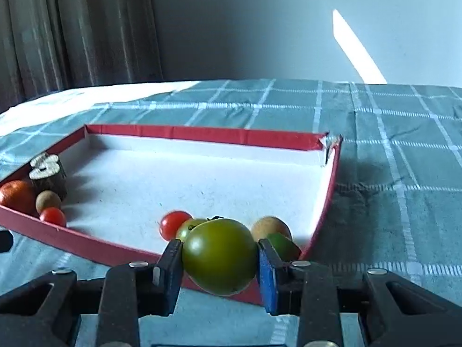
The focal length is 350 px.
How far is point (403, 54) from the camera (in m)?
0.930
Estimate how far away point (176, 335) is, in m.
0.195
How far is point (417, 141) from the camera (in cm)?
38.0
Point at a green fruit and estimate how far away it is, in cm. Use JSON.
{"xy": [221, 252], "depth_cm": 12.0}
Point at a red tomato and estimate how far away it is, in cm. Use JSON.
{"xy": [171, 220], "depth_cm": 26.2}
